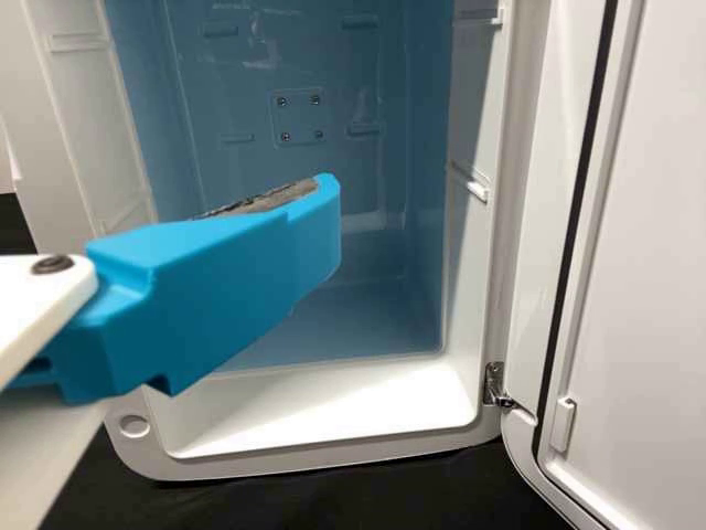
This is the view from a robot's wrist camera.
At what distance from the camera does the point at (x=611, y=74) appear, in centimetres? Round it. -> 19
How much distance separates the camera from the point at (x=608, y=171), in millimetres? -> 208
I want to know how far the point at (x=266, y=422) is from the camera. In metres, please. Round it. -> 0.34
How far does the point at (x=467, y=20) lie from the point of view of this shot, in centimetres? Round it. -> 27
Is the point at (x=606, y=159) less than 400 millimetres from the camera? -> Yes.
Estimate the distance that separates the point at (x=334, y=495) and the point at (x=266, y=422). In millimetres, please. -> 67
